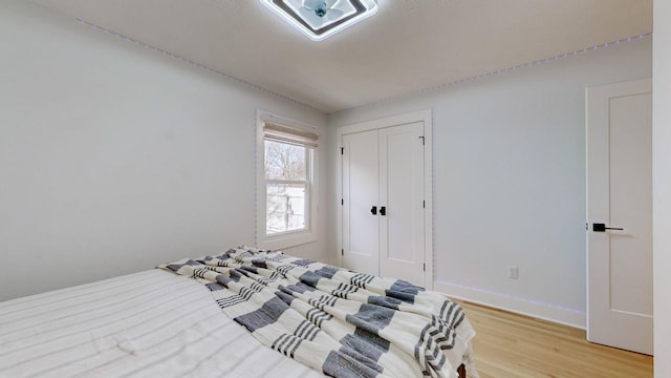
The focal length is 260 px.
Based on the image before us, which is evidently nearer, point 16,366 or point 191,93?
point 16,366

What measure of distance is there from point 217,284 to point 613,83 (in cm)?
331

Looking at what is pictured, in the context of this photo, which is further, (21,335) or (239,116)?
(239,116)

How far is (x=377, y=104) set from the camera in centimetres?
346

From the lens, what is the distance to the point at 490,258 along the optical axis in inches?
106

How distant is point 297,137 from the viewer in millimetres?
3377

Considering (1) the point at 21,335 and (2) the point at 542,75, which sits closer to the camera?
(1) the point at 21,335

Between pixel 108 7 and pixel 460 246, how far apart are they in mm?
3541

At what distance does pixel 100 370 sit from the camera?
0.84 metres

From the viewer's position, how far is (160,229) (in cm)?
219

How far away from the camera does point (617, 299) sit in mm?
1998

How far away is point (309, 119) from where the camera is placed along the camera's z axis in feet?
11.9

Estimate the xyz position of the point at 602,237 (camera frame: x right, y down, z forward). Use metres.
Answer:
(2.07, 0.38, 2.04)

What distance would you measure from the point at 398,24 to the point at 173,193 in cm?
225

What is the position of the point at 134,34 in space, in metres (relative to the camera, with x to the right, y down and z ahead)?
(-1.50, -1.16, 1.97)

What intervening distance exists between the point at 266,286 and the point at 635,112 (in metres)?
2.88

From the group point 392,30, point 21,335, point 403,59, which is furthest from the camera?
point 403,59

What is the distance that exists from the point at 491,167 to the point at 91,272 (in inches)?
138

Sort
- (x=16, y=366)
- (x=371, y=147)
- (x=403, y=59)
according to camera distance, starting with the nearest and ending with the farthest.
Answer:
(x=16, y=366) < (x=403, y=59) < (x=371, y=147)

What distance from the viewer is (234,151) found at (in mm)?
2750

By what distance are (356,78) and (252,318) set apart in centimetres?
240

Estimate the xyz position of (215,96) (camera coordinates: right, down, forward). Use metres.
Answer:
(-1.19, -0.92, 2.60)

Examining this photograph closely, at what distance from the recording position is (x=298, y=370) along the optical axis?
0.81 m
